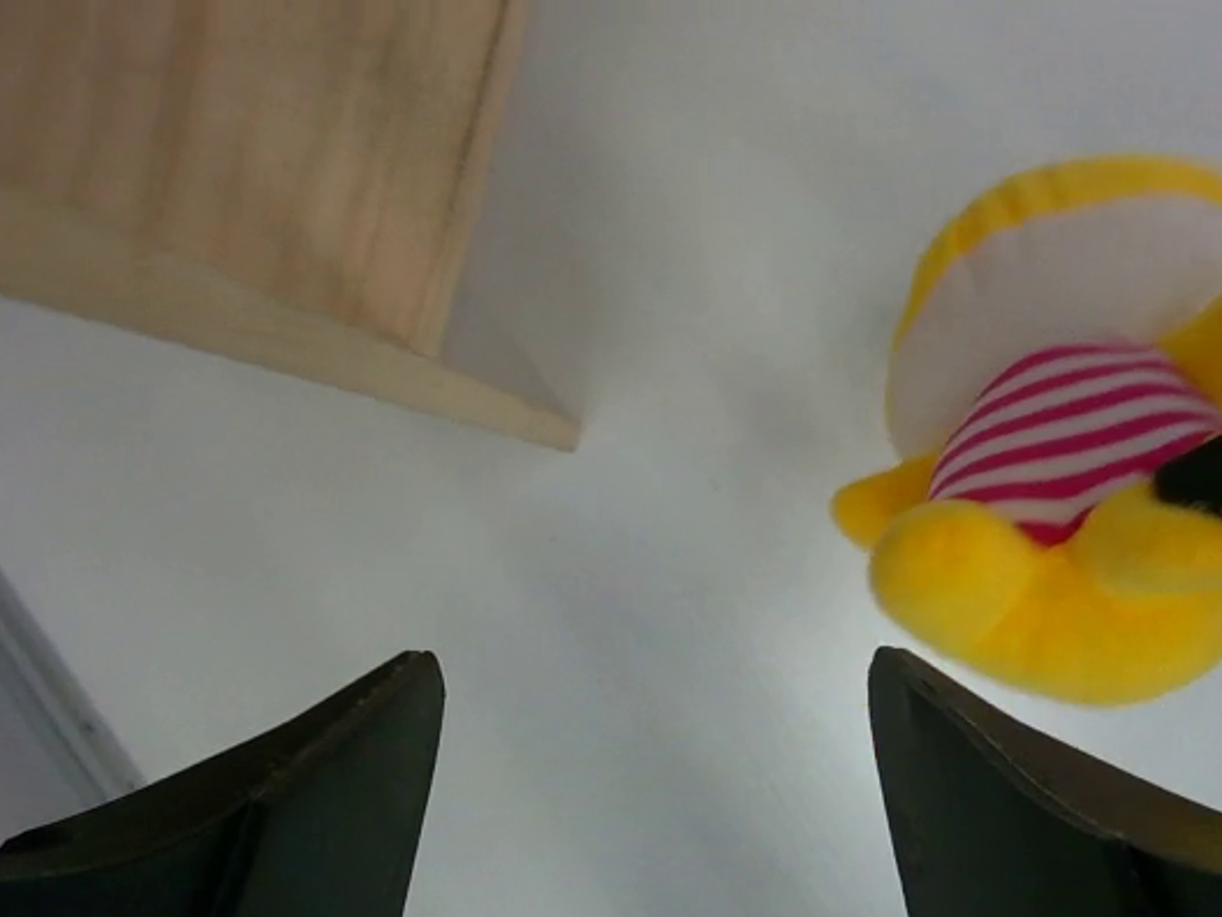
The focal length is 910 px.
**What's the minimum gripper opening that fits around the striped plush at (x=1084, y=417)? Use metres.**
roughly 0.061 metres

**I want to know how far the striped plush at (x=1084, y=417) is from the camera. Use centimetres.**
roughly 21.0 centimetres

